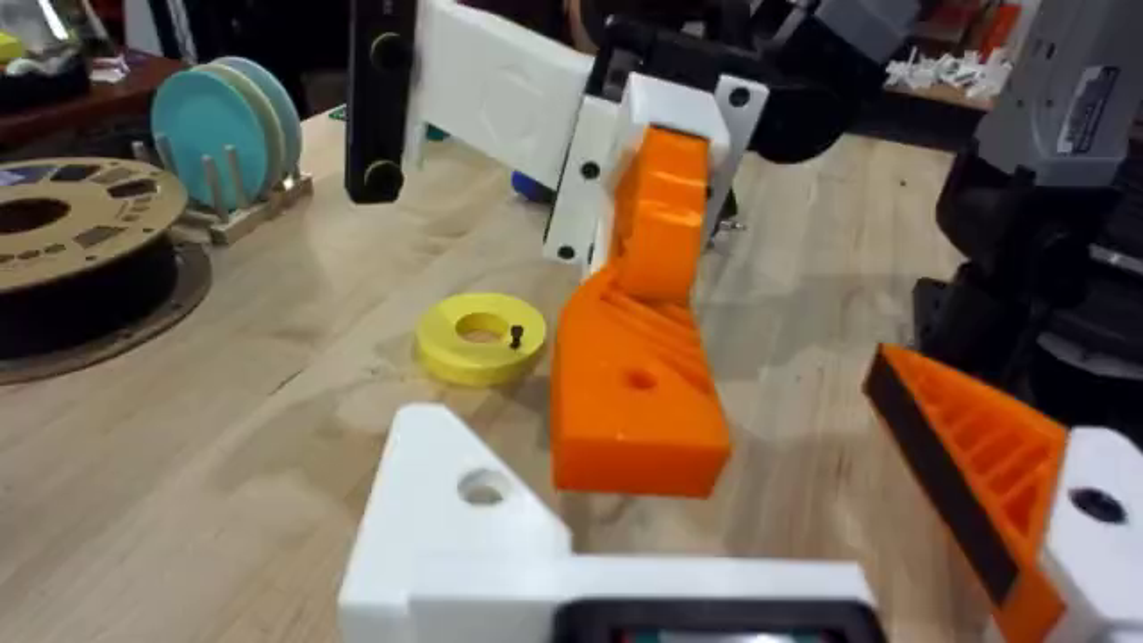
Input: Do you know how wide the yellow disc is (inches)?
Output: 3.4 in
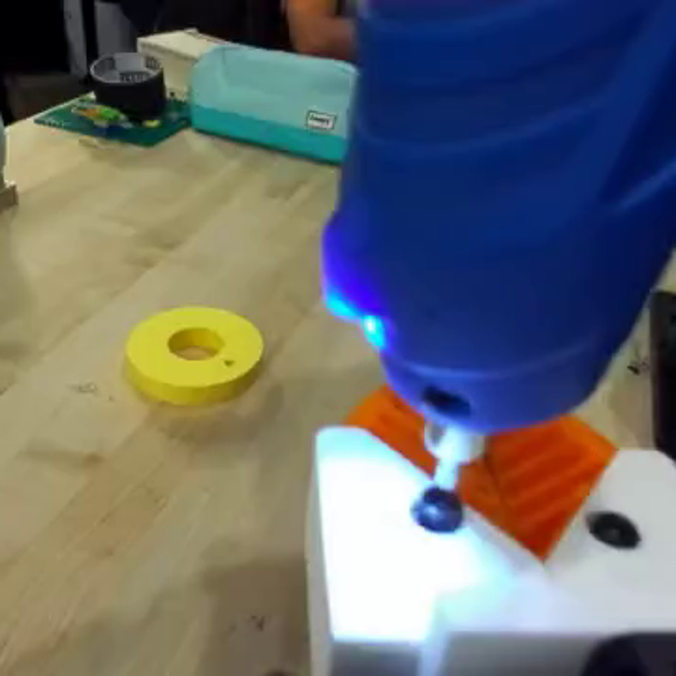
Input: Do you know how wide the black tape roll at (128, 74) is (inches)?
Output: 3.2 in
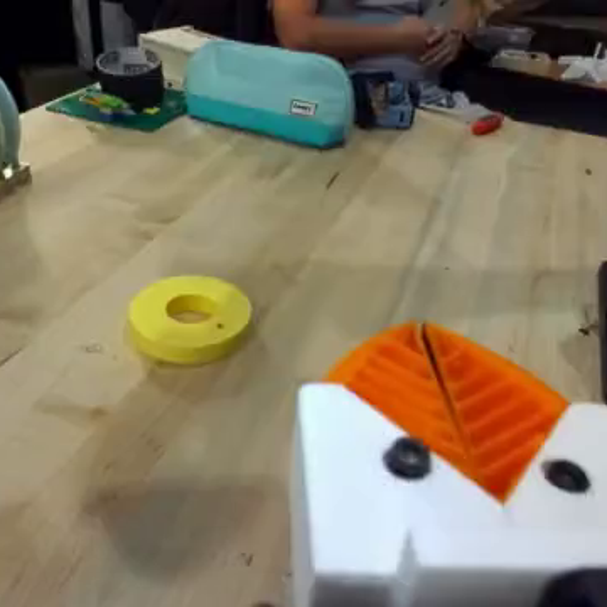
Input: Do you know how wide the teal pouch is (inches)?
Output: 4.0 in
